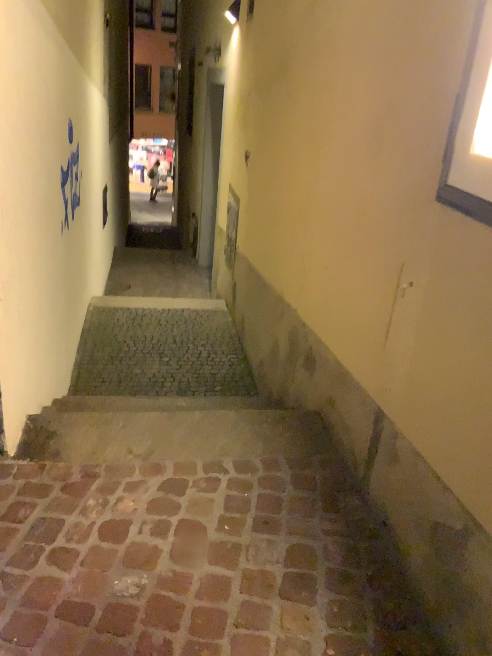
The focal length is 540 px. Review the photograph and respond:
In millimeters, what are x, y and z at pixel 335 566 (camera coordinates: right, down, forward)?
(263, 712, 1574)

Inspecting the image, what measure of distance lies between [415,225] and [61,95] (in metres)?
2.46

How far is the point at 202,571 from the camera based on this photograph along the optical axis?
1.54m

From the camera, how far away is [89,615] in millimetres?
1378

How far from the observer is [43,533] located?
63.7 inches

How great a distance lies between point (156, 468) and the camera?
1986 millimetres

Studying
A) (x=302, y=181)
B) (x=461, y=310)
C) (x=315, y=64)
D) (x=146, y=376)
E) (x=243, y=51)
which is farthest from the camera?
(x=243, y=51)

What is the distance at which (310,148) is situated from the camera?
2635mm

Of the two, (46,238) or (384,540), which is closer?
(384,540)

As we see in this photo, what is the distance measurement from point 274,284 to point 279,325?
31cm

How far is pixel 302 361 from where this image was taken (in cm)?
275

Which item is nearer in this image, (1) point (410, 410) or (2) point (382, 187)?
(1) point (410, 410)

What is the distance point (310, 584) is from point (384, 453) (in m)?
0.47

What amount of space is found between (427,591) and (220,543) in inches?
23.6

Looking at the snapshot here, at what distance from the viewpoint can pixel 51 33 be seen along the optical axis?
2.78m

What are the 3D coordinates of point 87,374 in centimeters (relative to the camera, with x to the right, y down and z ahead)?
(-115, 39, 396)

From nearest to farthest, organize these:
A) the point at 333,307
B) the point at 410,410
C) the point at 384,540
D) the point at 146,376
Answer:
the point at 410,410, the point at 384,540, the point at 333,307, the point at 146,376

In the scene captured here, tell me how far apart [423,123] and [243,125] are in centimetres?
347

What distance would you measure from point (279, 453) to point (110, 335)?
9.73ft

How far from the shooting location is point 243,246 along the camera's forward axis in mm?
4559

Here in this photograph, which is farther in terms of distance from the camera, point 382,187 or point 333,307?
point 333,307

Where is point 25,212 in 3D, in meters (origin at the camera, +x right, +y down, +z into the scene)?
(-0.85, -0.42, 2.12)

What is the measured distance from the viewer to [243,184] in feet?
15.3
